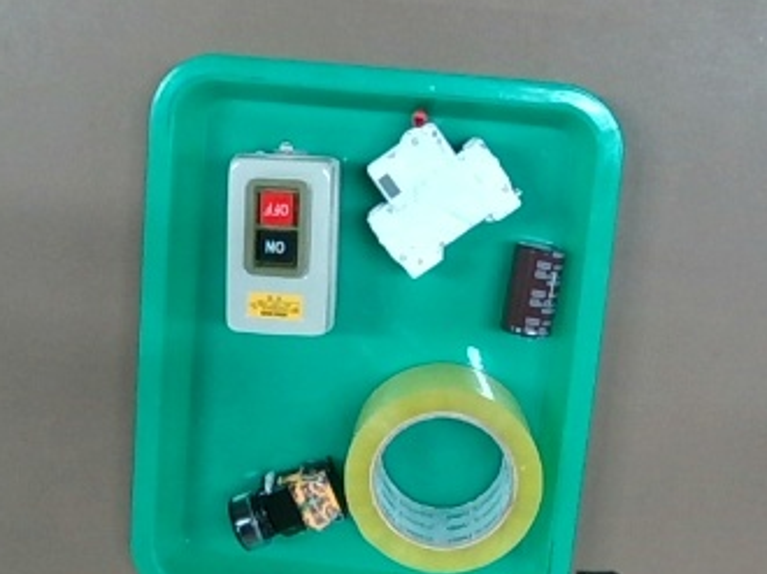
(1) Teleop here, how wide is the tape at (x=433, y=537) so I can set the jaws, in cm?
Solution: 10.6cm
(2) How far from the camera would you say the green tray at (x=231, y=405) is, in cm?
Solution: 55.5cm
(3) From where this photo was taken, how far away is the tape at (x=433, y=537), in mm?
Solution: 517mm
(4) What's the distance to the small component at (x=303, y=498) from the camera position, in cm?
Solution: 53.1cm
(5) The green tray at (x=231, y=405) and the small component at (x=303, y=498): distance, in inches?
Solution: 2.9in
